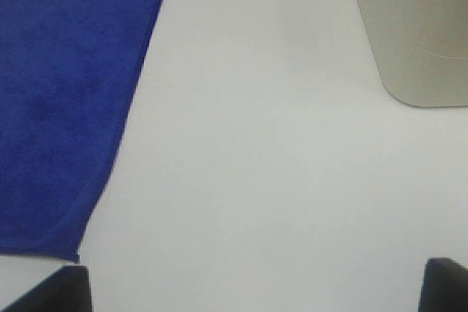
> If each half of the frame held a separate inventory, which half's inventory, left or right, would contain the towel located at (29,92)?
left
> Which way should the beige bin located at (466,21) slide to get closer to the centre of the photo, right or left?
left
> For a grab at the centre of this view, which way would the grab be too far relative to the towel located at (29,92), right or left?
right
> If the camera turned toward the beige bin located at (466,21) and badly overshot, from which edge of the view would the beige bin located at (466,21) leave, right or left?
left
